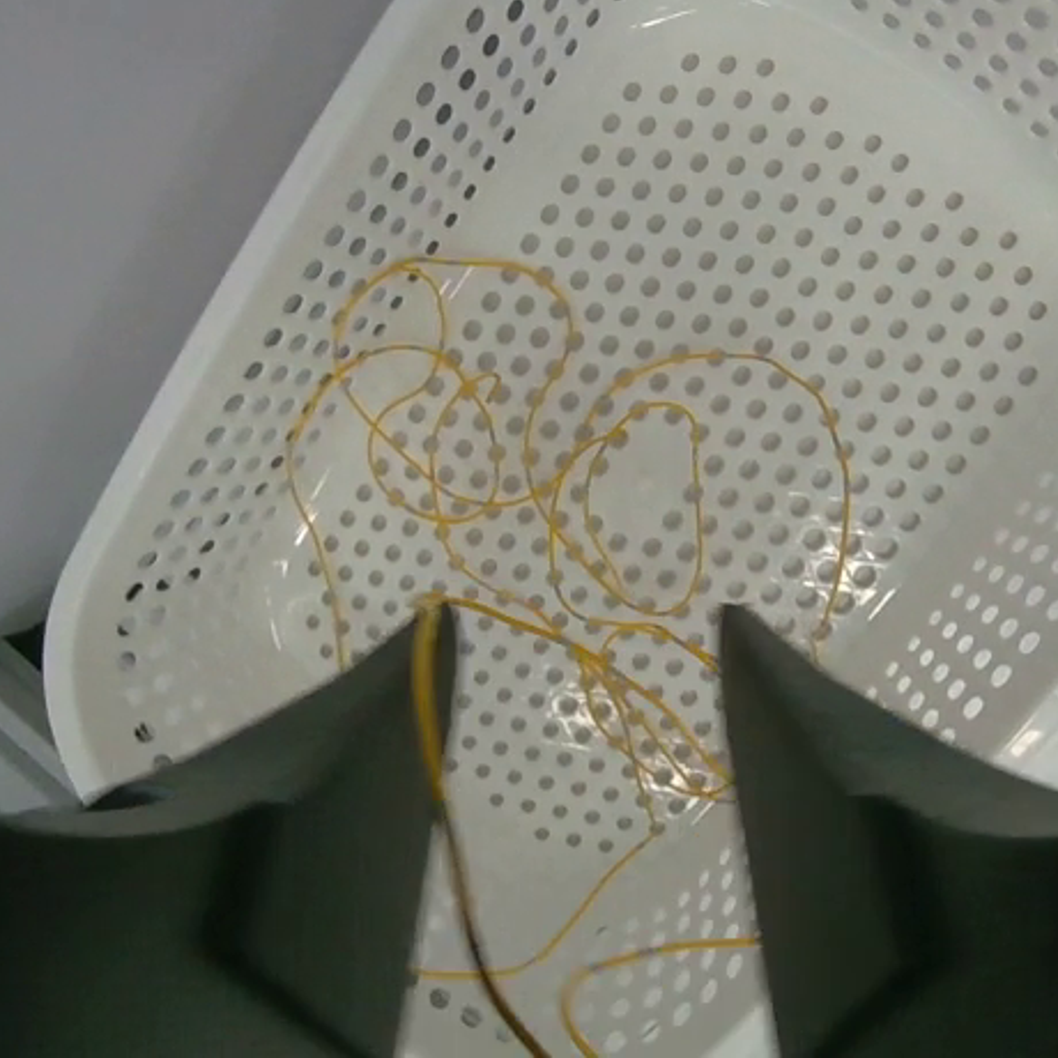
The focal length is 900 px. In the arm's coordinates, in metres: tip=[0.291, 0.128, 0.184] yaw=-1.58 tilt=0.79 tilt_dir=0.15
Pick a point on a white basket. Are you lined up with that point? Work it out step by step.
White basket: at (1006, 194)
Spot straight below the gripper: (641, 521)
Error right in the picture ≈ 0.116 m
Error up in the picture ≈ 0.106 m
Picture right, in the arm's axes = (cos(yaw), sin(yaw)) = (cos(-1.58), sin(-1.58)) = (-0.009, -1.000)
Picture up, in the arm's axes = (-sin(yaw), cos(yaw)) = (1.000, -0.009)
Move = error right × picture right + error up × picture up = 0.116 × (-0.009, -1.000) + 0.106 × (1.000, -0.009) = (0.105, -0.117) m
Goal = tip + move = (0.291, 0.128) + (0.105, -0.117) = (0.396, 0.011) m
Distance to move = √(0.105² + (-0.117)²) = 0.157 m
Lined up (within 0.02 m)? 0.157 ≥ 0.02, so no
